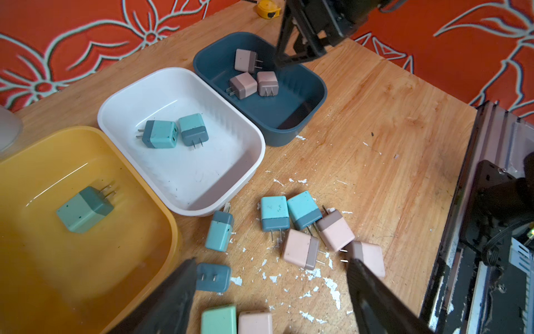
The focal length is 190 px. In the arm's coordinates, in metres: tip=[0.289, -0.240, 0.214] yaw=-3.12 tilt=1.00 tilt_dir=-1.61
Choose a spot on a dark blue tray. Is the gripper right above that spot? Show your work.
Dark blue tray: at (280, 114)
Going straight down, the gripper lands at: (257, 273)
Gap right in the picture ≈ 0.042 m
Gap up in the picture ≈ 0.273 m
Picture right, in the arm's axes = (cos(yaw), sin(yaw)) = (cos(-3.12), sin(-3.12)) = (-1.000, -0.022)
Picture up, in the arm's axes = (-sin(yaw), cos(yaw)) = (0.022, -1.000)
Move = gap right · picture right + gap up · picture up = 0.042 · (-1.000, -0.022) + 0.273 · (0.022, -1.000) = (-0.036, -0.274) m
Goal = tip + move = (0.289, -0.240) + (-0.036, -0.274) = (0.253, -0.514) m
Length of the move = √((-0.036)² + (-0.274)²) = 0.276 m
Lined up (within 0.02 m)? 0.276 ≥ 0.02, so no
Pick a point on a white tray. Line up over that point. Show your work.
White tray: at (197, 177)
Going straight down, the gripper lands at: (257, 273)
Gap right in the picture ≈ -0.104 m
Gap up in the picture ≈ 0.131 m
Picture right, in the arm's axes = (cos(yaw), sin(yaw)) = (cos(-3.12), sin(-3.12)) = (-1.000, -0.022)
Picture up, in the arm's axes = (-sin(yaw), cos(yaw)) = (0.022, -1.000)
Move = gap right · picture right + gap up · picture up = -0.104 · (-1.000, -0.022) + 0.131 · (0.022, -1.000) = (0.107, -0.129) m
Goal = tip + move = (0.289, -0.240) + (0.107, -0.129) = (0.396, -0.369) m
Length of the move = √(0.107² + (-0.129)²) = 0.168 m
Lined up before the move (within 0.02 m)? 0.168 ≥ 0.02, so no
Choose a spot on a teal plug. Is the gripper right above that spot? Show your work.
Teal plug: at (88, 206)
Going straight down, the gripper lands at: (257, 273)
Gap right in the picture ≈ -0.231 m
Gap up in the picture ≈ 0.074 m
Picture right, in the arm's axes = (cos(yaw), sin(yaw)) = (cos(-3.12), sin(-3.12)) = (-1.000, -0.022)
Picture up, in the arm's axes = (-sin(yaw), cos(yaw)) = (0.022, -1.000)
Move = gap right · picture right + gap up · picture up = -0.231 · (-1.000, -0.022) + 0.074 · (0.022, -1.000) = (0.233, -0.069) m
Goal = tip + move = (0.289, -0.240) + (0.233, -0.069) = (0.522, -0.309) m
Length of the move = √(0.233² + (-0.069)²) = 0.243 m
Lined up (within 0.02 m)? 0.243 ≥ 0.02, so no
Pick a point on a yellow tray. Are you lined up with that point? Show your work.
Yellow tray: at (75, 280)
Going straight down, the gripper lands at: (257, 273)
Gap right in the picture ≈ -0.233 m
Gap up in the picture ≈ -0.006 m
Picture right, in the arm's axes = (cos(yaw), sin(yaw)) = (cos(-3.12), sin(-3.12)) = (-1.000, -0.022)
Picture up, in the arm's axes = (-sin(yaw), cos(yaw)) = (0.022, -1.000)
Move = gap right · picture right + gap up · picture up = -0.233 · (-1.000, -0.022) + (-0.006) · (0.022, -1.000) = (0.233, 0.011) m
Goal = tip + move = (0.289, -0.240) + (0.233, 0.011) = (0.522, -0.229) m
Length of the move = √(0.233² + 0.011²) = 0.233 m
Lined up (within 0.02 m)? 0.233 ≥ 0.02, so no
